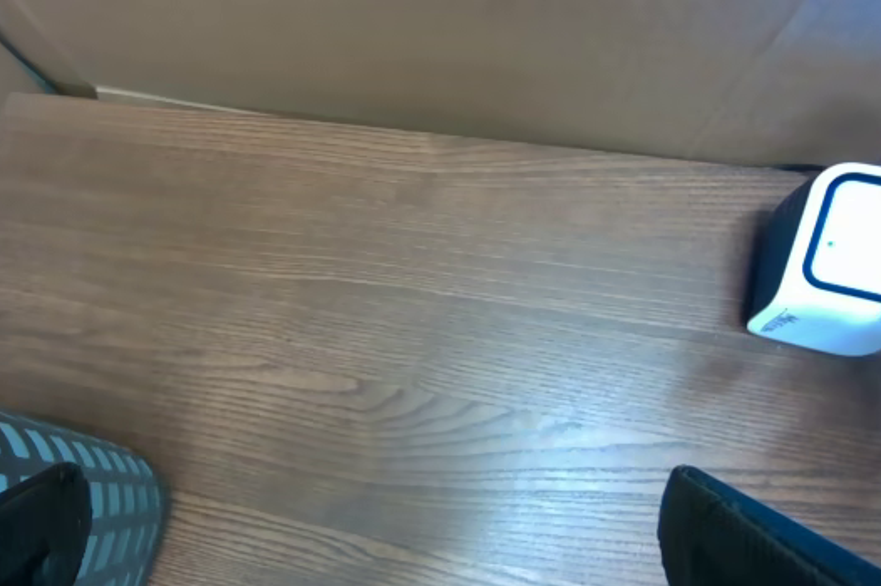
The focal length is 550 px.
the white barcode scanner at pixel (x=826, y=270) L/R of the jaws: right
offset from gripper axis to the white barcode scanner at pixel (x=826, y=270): 33.1 cm right, then 7.7 cm down
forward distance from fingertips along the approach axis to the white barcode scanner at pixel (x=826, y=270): 29.0 cm
